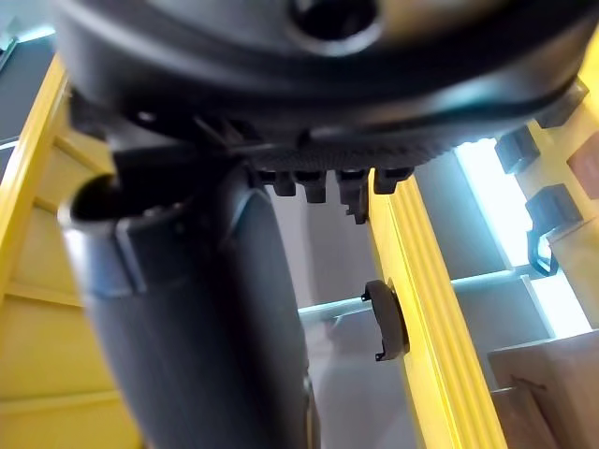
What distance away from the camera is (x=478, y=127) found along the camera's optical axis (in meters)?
0.064

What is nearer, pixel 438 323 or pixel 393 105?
pixel 393 105

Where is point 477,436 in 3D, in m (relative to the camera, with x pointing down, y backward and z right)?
(0.193, -0.266, 0.161)

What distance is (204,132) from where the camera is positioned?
6.1cm

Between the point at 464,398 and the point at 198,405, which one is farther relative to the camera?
the point at 464,398

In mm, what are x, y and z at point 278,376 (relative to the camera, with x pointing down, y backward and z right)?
(34, -67, -6)

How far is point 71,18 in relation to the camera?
0.047 metres

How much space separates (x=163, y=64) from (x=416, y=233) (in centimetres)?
32.1

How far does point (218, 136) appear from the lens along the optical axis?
0.204 feet

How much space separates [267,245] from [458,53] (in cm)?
5.6

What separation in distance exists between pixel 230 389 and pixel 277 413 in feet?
0.048

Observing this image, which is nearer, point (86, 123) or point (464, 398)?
point (86, 123)

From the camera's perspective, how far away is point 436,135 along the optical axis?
0.066 m

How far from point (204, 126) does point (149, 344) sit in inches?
1.76

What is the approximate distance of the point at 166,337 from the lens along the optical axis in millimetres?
54

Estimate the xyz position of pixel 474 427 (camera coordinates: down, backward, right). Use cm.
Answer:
(18.7, -26.8, 16.0)

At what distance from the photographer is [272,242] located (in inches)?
2.96

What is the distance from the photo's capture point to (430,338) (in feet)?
0.972

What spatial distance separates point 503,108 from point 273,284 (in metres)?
0.065

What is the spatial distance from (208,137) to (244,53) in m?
0.018

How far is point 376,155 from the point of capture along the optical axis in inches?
3.14
